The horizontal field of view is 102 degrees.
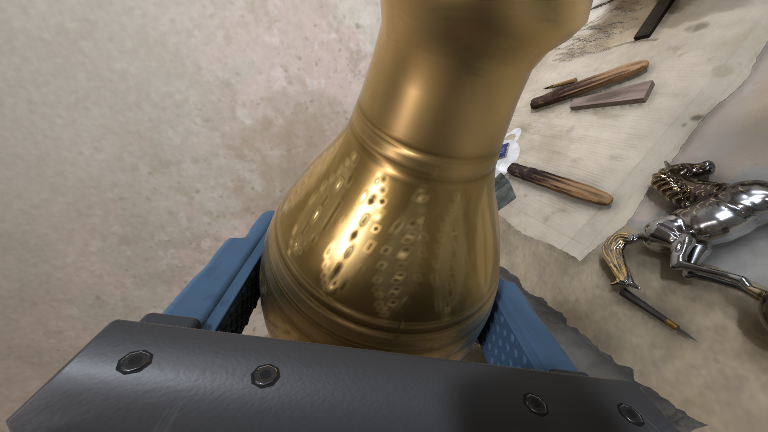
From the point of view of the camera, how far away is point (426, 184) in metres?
0.068

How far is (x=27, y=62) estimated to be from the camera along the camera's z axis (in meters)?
0.829

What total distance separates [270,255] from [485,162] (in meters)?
0.065

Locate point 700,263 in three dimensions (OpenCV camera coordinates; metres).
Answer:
(0.475, 0.071, 0.468)

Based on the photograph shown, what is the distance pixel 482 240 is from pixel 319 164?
0.048 meters

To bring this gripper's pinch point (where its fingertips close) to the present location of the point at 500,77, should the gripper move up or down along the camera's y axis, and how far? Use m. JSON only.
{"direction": "up", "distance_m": 0.040}

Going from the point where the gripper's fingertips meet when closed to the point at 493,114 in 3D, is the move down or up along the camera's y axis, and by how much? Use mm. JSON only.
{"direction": "up", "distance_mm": 35}

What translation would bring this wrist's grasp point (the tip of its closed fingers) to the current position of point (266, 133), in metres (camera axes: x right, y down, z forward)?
(-0.391, -0.293, 0.899)

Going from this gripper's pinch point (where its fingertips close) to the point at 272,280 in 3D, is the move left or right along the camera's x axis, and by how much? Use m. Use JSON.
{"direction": "left", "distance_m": 0.028}

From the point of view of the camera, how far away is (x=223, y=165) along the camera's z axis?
1.053 m

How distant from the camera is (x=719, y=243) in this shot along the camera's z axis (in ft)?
1.477

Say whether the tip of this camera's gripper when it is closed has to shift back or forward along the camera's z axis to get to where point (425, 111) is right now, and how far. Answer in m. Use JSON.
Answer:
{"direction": "back", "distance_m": 0.092}

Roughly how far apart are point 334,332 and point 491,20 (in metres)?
0.074

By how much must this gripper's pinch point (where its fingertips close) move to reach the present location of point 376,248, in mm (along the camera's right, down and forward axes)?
(3, -7, -79)

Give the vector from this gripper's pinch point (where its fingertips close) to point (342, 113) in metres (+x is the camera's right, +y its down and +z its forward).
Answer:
(-0.140, -0.374, 0.941)

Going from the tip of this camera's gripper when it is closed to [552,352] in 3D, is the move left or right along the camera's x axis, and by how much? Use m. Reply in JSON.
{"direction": "right", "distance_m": 0.055}

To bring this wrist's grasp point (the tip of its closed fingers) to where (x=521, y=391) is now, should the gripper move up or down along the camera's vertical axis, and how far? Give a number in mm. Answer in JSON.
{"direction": "down", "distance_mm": 20}

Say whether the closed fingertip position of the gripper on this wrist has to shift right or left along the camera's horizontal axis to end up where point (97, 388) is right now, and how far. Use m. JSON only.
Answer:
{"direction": "left", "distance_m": 0.037}

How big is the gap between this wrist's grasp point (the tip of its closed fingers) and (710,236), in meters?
0.547

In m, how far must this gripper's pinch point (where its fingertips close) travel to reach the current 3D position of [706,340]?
0.542
